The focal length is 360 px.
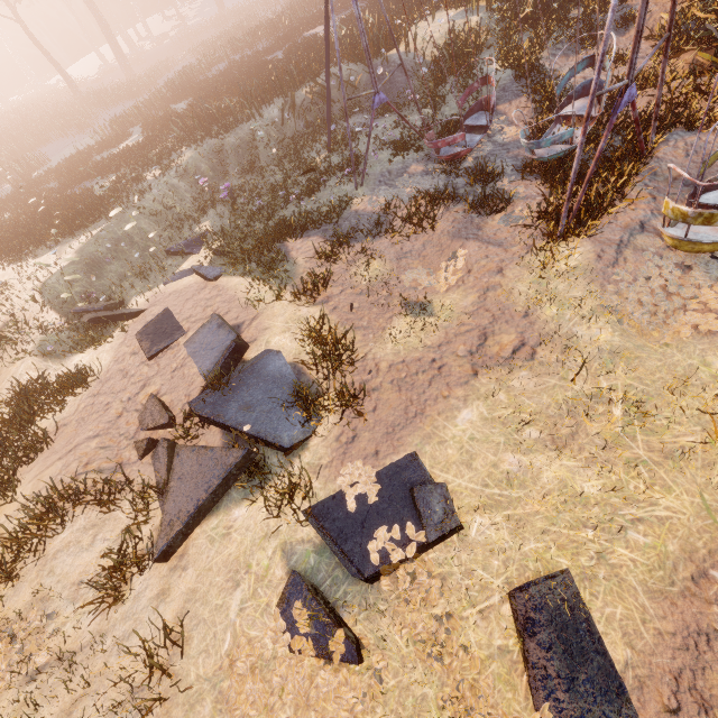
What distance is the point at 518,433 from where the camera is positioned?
182 inches

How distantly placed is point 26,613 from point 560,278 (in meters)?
9.31

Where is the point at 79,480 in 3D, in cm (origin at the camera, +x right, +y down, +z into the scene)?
(-489, 213, 627)

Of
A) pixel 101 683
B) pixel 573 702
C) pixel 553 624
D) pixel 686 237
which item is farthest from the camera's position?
pixel 686 237

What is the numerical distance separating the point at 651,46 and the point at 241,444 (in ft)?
48.3

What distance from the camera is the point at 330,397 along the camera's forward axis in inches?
213

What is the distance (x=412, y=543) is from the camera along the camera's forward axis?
4113mm

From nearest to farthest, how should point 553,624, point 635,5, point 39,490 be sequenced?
point 553,624
point 39,490
point 635,5

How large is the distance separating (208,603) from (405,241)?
761 cm

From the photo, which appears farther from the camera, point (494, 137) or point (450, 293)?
point (494, 137)

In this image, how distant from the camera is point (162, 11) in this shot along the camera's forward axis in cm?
7544

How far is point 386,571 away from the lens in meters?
4.06

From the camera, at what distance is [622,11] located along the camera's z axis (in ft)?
37.0

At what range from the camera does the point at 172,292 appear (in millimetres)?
10117

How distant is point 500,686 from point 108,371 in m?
9.46

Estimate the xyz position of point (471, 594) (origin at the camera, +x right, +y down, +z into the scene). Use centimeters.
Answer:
(118, 246, 375)

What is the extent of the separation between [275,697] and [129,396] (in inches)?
250

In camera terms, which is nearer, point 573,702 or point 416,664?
point 573,702

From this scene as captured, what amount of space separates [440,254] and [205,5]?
102891 mm

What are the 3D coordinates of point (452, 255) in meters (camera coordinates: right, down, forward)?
(2.00, -2.22, 7.68)

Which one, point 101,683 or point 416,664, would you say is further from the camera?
point 101,683

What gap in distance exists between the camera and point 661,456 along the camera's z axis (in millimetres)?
3963

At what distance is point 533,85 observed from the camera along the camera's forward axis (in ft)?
33.7
